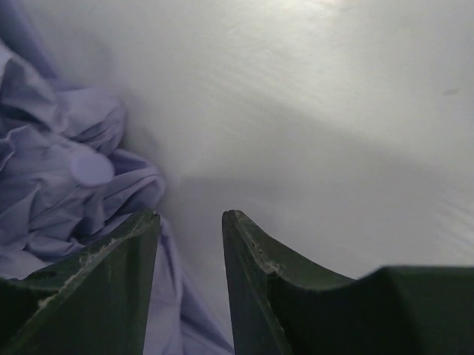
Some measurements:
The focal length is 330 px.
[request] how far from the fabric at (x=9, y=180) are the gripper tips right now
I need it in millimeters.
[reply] 78 millimeters
